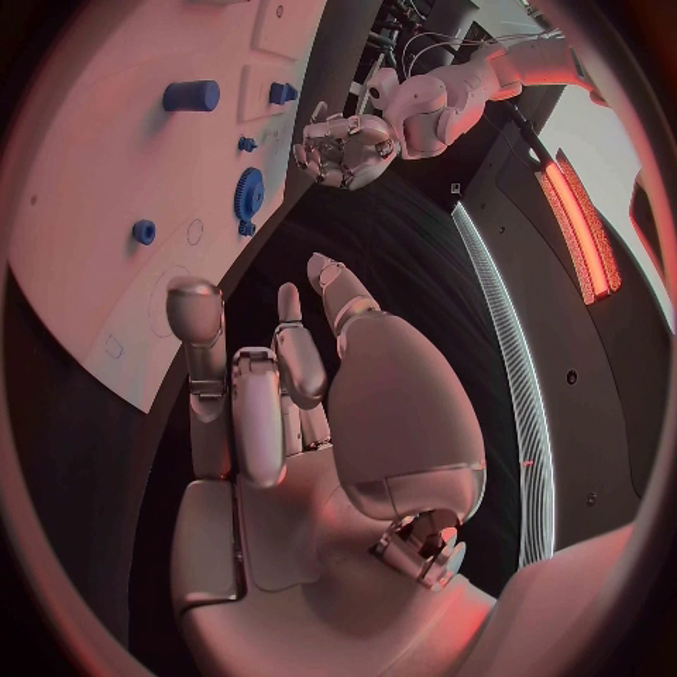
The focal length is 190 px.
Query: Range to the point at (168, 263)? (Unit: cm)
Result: 13.0 cm
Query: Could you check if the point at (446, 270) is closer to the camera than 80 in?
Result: yes
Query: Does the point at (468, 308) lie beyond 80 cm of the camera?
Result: yes
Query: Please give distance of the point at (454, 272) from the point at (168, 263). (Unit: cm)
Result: 199.5 cm
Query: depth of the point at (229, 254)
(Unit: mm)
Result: 240 mm
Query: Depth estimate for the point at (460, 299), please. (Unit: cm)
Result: 136.4 cm
